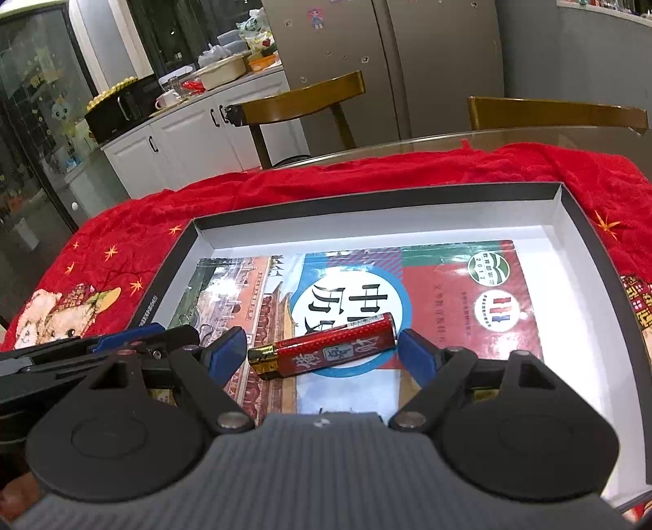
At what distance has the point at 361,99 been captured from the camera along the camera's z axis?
109.3 cm

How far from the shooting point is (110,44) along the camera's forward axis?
1348 millimetres

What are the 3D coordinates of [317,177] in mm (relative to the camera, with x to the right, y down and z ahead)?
(-4, -87, 319)

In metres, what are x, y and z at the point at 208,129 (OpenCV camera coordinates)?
(-0.632, -0.731, 1.511)

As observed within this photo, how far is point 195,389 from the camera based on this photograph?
0.067 m

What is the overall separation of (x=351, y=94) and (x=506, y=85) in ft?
2.814

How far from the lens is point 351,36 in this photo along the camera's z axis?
0.914 metres

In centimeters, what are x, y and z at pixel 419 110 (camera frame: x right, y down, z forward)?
(40.2, -61.6, 110.4)

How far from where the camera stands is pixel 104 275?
330 mm

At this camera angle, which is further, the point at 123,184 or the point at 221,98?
the point at 123,184

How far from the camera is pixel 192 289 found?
0.245 meters

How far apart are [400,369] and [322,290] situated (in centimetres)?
7.9

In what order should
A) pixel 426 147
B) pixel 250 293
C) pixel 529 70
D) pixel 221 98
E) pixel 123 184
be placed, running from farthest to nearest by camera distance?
pixel 123 184, pixel 221 98, pixel 529 70, pixel 426 147, pixel 250 293

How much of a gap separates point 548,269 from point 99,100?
220.1cm

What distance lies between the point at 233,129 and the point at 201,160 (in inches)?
11.75

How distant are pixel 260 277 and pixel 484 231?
0.175 metres

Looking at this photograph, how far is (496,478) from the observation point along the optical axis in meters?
0.035

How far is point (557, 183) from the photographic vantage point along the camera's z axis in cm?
17.0

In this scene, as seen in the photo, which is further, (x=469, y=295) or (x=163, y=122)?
(x=163, y=122)

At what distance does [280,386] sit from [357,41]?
1188 mm

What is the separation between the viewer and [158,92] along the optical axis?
1.560 meters

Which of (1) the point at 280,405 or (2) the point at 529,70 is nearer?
(1) the point at 280,405

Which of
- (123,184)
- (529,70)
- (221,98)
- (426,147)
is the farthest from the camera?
(123,184)
